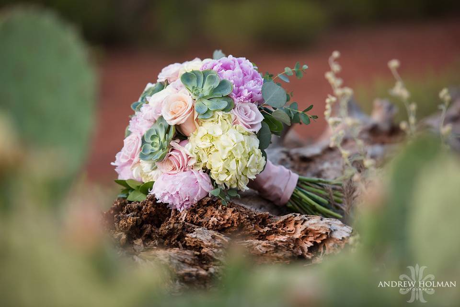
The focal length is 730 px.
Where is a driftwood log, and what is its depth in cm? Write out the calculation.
Pixel: (220, 233)
Endpoints: (112, 233), (348, 239)
Size in the image = √((348 − 112)² + (239 − 233)²) = 236 px
Physical size ≈ 35.1 cm
Depth = focal length × physical size ÷ size in the image = 730 × 35.1 ÷ 236 = 108.6 cm
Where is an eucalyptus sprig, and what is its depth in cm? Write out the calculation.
Pixel: (281, 101)
Endpoints: (279, 135), (285, 67)
Size in the image = √((285 − 279)² + (135 − 67)²) = 68 px
Physical size ≈ 10.8 cm
Depth = focal length × physical size ÷ size in the image = 730 × 10.8 ÷ 68 = 115.9 cm
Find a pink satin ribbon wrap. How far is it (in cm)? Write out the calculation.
Pixel: (275, 183)
Endpoints: (249, 181), (295, 185)
Size in the image = √((295 − 249)² + (185 − 181)²) = 46 px
Physical size ≈ 7.7 cm
Depth = focal length × physical size ÷ size in the image = 730 × 7.7 ÷ 46 = 122.2 cm
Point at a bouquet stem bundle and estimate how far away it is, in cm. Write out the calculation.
Pixel: (316, 197)
Endpoints: (291, 195), (342, 199)
Size in the image = √((342 − 291)² + (199 − 195)²) = 51 px
Physical size ≈ 8.9 cm
Depth = focal length × physical size ÷ size in the image = 730 × 8.9 ÷ 51 = 127.4 cm
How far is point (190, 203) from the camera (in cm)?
110.9
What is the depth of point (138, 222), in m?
1.100
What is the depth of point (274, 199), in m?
1.243
